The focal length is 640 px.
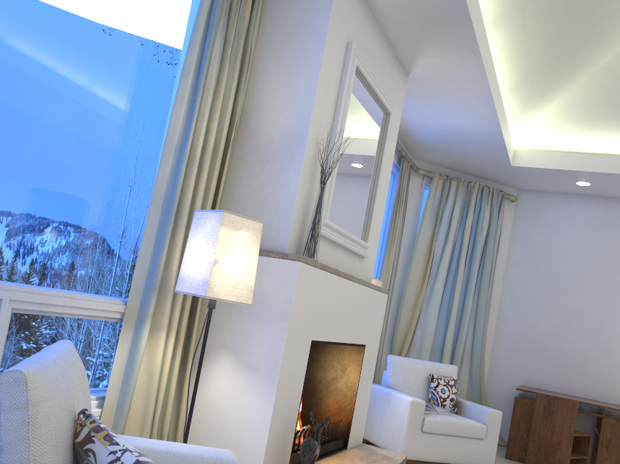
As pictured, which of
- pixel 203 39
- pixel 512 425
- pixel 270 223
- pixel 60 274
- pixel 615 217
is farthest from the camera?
pixel 615 217

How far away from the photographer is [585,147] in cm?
559

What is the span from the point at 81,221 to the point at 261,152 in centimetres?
94

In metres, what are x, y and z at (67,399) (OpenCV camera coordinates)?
(-0.49, 0.34, 1.27)

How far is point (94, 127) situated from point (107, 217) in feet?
1.11

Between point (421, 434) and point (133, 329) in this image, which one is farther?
point (421, 434)

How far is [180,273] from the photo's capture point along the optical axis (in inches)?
93.5

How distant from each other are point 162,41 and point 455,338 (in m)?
4.33

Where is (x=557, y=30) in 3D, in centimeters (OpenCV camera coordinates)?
(160, -130, 425)

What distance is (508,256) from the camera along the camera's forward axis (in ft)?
20.9

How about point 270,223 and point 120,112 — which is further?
point 270,223

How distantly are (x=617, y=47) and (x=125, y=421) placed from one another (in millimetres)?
4335

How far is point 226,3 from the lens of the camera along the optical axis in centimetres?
271

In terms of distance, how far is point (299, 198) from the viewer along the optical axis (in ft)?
9.33

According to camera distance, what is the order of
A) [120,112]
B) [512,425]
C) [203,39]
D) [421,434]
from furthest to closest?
[512,425], [421,434], [203,39], [120,112]

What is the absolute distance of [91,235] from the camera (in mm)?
2319

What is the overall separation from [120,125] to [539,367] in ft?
16.3

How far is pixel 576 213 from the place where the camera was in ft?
20.4

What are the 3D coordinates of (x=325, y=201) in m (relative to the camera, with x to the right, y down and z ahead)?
(0.08, -0.14, 3.06)

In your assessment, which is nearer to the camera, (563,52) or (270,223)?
(270,223)

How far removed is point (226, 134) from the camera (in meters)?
2.75

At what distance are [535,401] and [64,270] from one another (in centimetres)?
416

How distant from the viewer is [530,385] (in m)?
6.06
